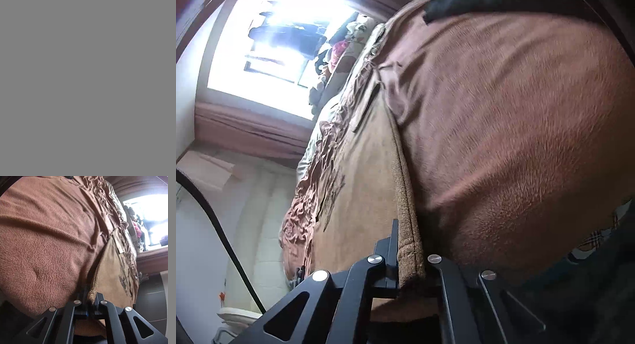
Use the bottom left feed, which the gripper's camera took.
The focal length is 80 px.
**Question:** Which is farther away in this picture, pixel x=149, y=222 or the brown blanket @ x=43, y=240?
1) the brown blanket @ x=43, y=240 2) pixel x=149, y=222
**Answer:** 2) pixel x=149, y=222

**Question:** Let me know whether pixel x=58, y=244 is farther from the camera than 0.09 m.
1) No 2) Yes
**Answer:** 2) Yes

